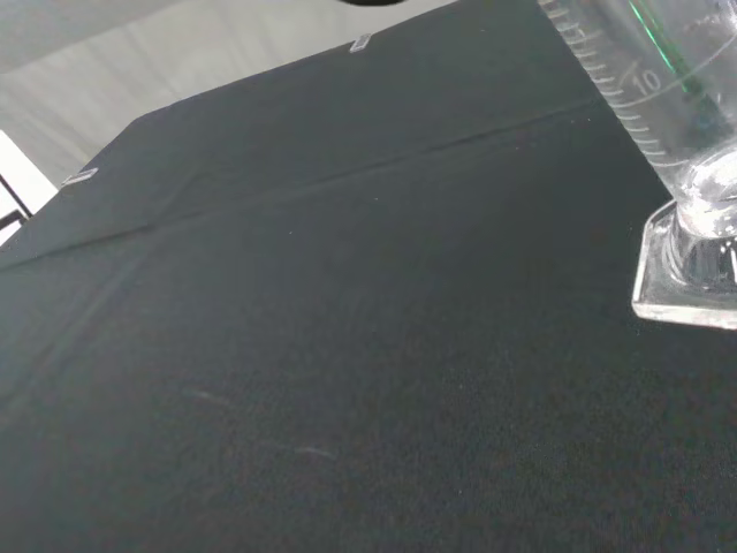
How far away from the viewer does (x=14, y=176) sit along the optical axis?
7.099 ft

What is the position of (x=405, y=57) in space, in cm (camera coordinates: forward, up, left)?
(67.9, 21.3, -3.3)

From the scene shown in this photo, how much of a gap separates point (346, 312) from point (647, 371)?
0.537ft

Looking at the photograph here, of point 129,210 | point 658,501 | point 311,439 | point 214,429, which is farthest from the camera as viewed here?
point 129,210

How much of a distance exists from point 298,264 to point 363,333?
0.335 ft

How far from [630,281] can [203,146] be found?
0.518 metres

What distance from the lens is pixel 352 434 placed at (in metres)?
0.302

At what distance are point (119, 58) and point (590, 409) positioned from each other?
198.2 centimetres

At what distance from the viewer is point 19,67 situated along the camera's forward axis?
6.707 ft

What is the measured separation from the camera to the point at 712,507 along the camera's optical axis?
0.705 feet

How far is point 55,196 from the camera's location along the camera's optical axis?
2.631 feet

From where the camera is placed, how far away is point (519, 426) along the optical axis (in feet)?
0.883

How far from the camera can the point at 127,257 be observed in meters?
0.569

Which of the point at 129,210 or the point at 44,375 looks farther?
the point at 129,210

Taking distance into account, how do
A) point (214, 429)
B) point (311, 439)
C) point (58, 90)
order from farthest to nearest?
point (58, 90) > point (214, 429) > point (311, 439)

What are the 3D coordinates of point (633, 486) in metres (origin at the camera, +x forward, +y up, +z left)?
(0.231, -0.068, -0.085)

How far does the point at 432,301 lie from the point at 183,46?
175.2 cm

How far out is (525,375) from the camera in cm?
28.8

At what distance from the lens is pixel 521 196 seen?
1.304 ft

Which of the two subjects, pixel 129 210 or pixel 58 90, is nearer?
pixel 129 210

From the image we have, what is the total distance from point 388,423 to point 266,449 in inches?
2.35

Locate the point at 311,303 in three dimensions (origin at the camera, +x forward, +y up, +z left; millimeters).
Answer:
(401, -15, 34)

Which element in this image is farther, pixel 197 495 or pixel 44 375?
pixel 44 375
